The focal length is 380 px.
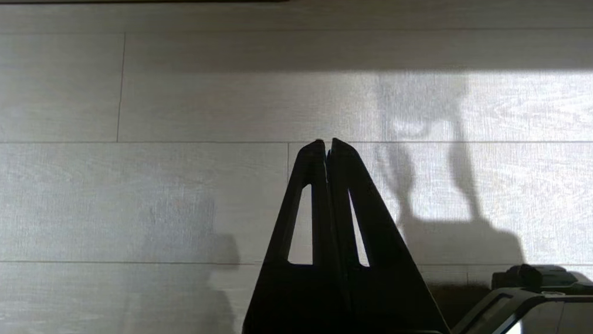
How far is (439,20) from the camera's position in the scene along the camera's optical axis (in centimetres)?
65.7

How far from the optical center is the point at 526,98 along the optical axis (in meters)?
0.637

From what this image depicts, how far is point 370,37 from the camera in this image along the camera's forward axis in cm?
65.6

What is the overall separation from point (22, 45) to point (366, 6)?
2.014ft

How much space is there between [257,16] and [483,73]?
0.398 m

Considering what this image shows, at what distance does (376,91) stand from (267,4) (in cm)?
24.5

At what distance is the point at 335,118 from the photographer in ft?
2.099

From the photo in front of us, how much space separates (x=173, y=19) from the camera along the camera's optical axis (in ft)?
2.196

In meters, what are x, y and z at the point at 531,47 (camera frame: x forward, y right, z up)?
(0.647, 0.398, 0.202)

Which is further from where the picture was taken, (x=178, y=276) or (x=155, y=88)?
(x=155, y=88)

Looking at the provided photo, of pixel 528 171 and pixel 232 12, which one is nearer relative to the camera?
pixel 528 171

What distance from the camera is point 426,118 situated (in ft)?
2.088

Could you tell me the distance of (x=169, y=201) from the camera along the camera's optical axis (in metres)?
0.628

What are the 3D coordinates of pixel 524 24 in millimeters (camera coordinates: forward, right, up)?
(652, 389, 243)

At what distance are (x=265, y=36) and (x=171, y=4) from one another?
7.10 inches

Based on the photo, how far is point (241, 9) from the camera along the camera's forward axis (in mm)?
668

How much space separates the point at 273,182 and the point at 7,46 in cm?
53.7

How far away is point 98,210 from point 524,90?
0.738m

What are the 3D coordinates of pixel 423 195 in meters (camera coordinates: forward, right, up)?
(0.622, 0.207, -0.046)

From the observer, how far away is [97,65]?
0.662 metres
